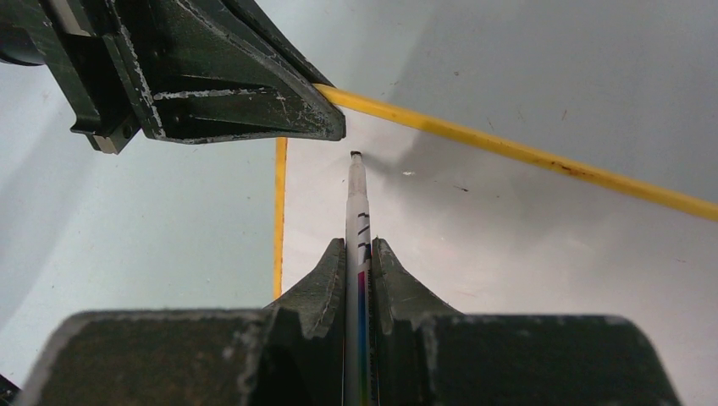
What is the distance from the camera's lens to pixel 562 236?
178 millimetres

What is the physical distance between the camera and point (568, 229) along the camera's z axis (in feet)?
0.57

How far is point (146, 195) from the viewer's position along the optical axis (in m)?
0.35

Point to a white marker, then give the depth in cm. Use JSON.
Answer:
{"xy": [356, 199], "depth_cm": 14.9}

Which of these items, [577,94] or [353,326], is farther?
[577,94]

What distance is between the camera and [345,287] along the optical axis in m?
0.11

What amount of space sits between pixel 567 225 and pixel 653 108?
0.26m

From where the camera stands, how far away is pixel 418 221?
0.20m

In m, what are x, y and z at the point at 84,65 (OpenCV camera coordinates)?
(-0.103, -0.052, 0.134)

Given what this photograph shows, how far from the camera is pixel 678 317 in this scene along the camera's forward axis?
0.19 meters

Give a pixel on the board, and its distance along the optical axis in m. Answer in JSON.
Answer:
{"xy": [508, 246], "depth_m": 0.193}

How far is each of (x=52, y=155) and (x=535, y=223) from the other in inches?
17.33

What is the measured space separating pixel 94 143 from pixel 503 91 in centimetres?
32.9

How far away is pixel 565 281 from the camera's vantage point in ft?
0.65

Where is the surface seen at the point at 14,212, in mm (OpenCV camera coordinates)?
(-342, 8, 355)

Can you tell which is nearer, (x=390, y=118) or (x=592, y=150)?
(x=390, y=118)

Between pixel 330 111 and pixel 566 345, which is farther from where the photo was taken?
pixel 330 111

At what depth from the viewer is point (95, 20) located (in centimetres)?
12.3
